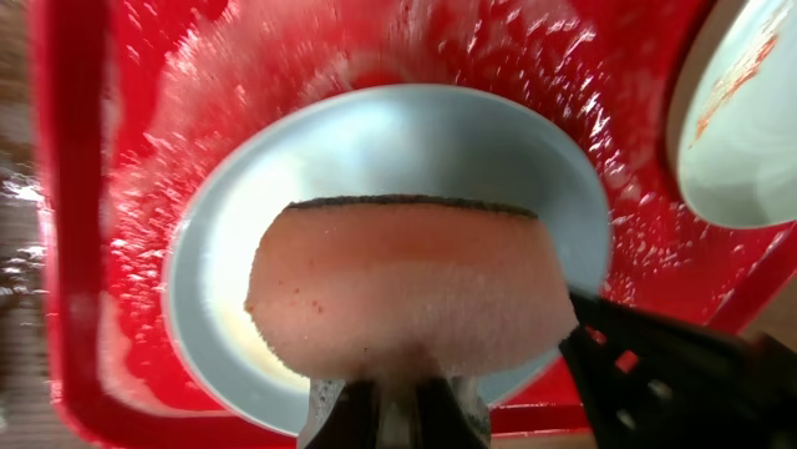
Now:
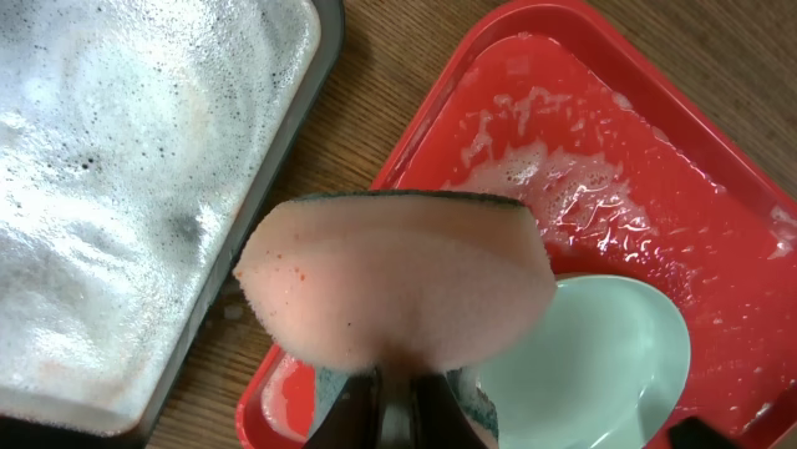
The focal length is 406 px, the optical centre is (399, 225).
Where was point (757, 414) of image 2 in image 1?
[768, 249]
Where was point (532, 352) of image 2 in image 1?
hidden
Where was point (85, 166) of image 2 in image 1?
out of view
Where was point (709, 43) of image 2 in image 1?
out of view
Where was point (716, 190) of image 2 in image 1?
out of view
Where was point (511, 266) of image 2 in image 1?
moved
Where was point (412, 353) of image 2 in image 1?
moved
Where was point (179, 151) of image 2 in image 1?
out of view
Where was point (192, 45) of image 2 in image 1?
out of view
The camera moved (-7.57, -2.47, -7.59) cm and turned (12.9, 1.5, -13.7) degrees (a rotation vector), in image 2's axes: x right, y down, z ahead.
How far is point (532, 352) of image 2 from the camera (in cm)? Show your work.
In image 1: hidden, so can't triangulate
Estimated depth ~ 26.0 cm
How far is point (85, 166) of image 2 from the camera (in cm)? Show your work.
In image 1: out of view, so can't triangulate
Estimated depth ~ 17.5 cm
